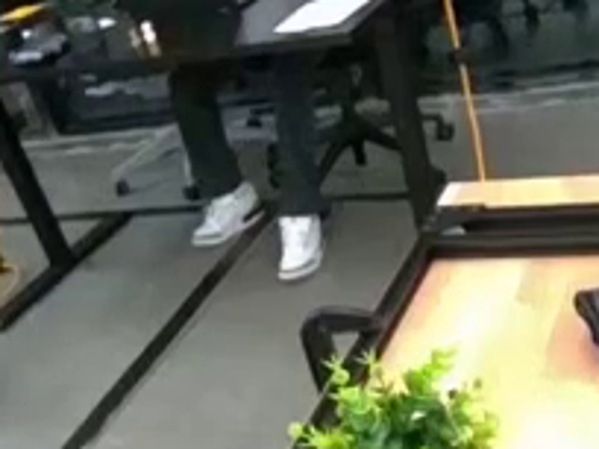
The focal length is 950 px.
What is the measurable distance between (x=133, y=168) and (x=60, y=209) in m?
0.296

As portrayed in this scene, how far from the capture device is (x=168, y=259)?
292.4 centimetres

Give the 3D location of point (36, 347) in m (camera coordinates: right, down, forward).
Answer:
(-0.691, 0.336, 2.618)

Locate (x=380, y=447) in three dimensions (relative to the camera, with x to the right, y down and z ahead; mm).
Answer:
(47, 128, 535)

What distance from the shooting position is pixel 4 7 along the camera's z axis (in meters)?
3.892

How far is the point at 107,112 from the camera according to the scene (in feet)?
13.149

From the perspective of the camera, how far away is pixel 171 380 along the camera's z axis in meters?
2.303

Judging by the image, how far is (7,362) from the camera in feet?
8.499

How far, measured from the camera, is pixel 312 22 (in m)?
2.104

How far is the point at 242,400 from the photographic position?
214.2cm

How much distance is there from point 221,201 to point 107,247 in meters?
0.475

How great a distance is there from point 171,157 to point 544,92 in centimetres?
136.5

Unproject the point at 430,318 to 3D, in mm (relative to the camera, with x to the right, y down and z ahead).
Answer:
(124, 89, 886)

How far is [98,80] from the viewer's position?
2250mm

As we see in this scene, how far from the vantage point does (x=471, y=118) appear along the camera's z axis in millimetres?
3184
